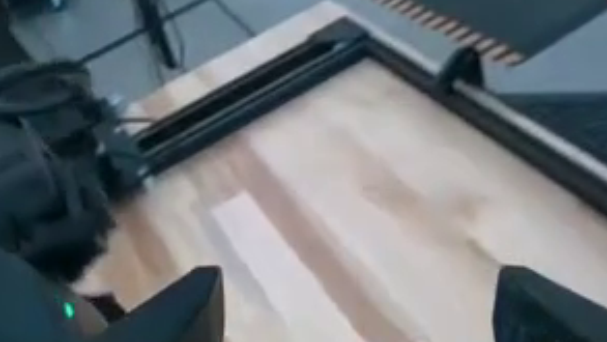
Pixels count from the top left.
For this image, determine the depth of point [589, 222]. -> I'd say 0.567 metres.
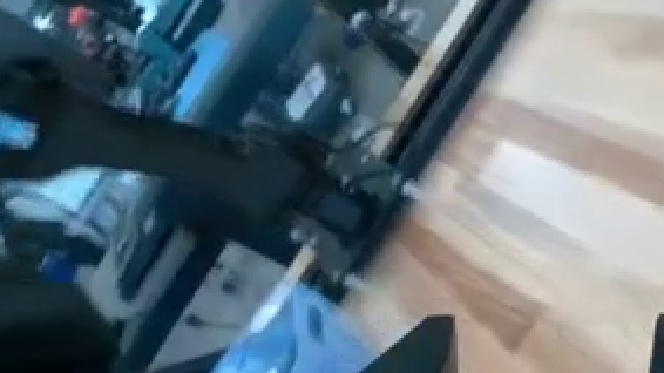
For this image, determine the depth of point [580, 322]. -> I'd say 0.451 metres.
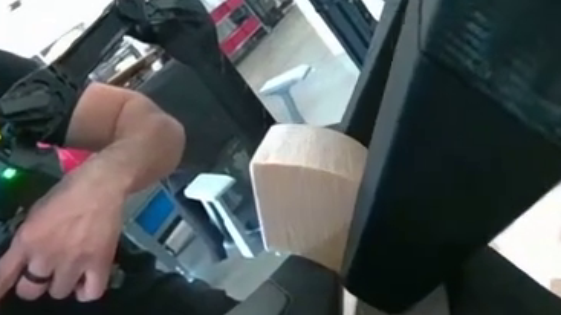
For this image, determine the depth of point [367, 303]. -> I'd say 0.085 metres.
